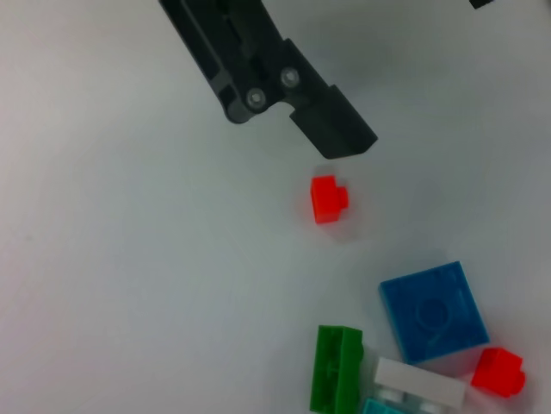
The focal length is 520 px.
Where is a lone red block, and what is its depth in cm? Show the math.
Location: (327, 198)
Edge pixels: (327, 175), (333, 221)
Apparent size = sqrt((333 - 327)**2 + (221 - 175)**2) = 46 px
Actual size ~ 1.9 cm
Distance = focal length * actual size / apparent size = 520 * 1.9 / 46 = 21.5 cm
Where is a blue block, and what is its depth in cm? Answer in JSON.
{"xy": [432, 311], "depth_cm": 19.8}
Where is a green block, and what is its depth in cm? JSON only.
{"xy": [336, 379], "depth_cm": 19.4}
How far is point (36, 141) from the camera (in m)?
0.232
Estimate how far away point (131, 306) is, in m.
0.211
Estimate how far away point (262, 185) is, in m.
0.223
